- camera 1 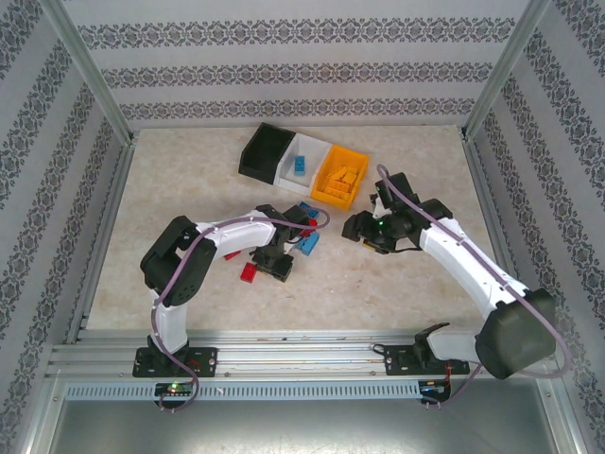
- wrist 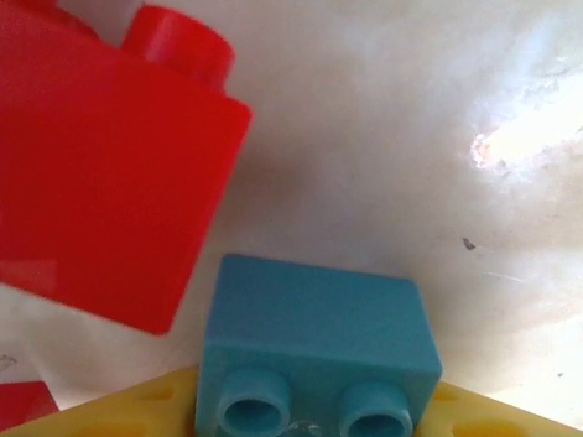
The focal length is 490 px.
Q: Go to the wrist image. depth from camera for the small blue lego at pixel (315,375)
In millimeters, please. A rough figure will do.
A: 64mm.
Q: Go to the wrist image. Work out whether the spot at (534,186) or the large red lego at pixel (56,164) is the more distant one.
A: The spot at (534,186).
